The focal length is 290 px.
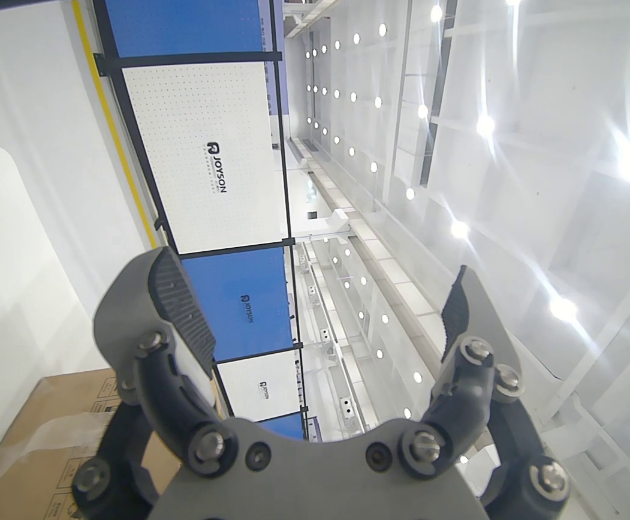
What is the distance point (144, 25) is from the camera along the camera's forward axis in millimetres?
1719

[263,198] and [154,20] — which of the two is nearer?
[154,20]

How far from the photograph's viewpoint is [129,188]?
2.06 meters

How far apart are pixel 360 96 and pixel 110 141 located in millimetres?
11817

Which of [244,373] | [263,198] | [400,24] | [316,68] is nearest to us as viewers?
[263,198]

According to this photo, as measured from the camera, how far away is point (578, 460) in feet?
19.61

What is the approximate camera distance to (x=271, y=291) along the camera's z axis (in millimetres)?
3010

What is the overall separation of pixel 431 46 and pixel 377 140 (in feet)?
12.10

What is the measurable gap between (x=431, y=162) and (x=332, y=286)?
563.4cm

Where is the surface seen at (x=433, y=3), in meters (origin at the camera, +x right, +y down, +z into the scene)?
(3.280, -7.172, 7.425)

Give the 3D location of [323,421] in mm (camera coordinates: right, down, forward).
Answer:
(260, 4638, 8201)

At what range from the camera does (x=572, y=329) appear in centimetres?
598.1

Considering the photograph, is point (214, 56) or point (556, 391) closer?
point (214, 56)

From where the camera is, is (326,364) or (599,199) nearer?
(599,199)

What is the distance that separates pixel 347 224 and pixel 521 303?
259.85 inches

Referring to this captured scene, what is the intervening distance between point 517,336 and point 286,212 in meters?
7.73

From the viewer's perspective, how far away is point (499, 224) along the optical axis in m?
7.25

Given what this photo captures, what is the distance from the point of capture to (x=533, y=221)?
639.6 cm

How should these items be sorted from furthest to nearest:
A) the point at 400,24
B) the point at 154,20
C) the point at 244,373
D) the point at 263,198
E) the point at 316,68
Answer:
the point at 316,68, the point at 400,24, the point at 244,373, the point at 263,198, the point at 154,20

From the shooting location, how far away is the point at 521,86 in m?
5.77

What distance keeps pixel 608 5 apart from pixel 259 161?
6.40m

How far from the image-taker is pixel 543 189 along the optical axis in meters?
5.98

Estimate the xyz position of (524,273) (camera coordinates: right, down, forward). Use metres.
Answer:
(5.170, 0.349, 6.864)
